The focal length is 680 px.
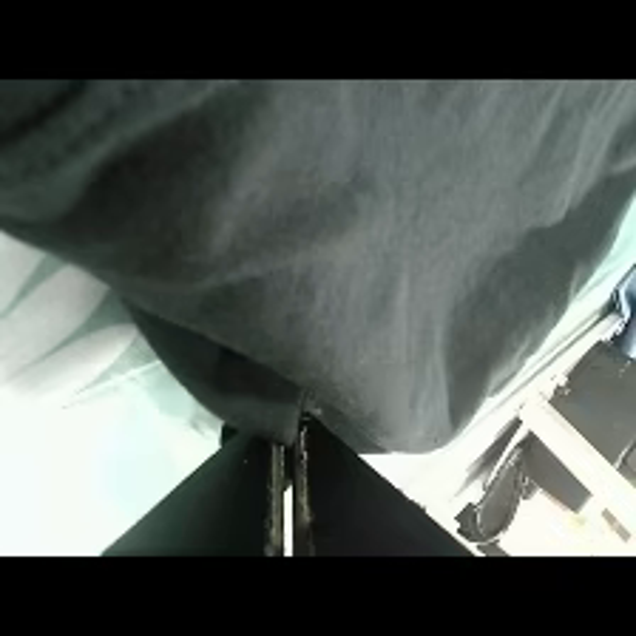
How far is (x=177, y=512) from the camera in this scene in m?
0.121

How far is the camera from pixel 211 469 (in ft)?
0.443

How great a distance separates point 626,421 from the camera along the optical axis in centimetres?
57.0

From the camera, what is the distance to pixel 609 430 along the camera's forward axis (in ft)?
1.879

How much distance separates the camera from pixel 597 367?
59.2 centimetres
